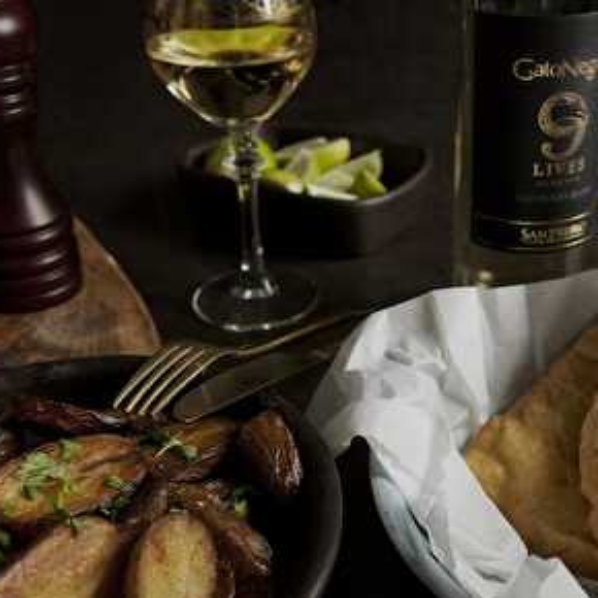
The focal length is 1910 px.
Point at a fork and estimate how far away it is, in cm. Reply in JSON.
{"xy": [196, 363], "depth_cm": 82.8}
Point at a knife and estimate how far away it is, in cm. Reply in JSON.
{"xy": [246, 382], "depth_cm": 80.9}
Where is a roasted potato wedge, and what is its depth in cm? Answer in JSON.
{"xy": [64, 479], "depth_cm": 70.5}
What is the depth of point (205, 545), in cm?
68.5
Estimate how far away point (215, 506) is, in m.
0.709
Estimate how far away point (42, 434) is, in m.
0.737
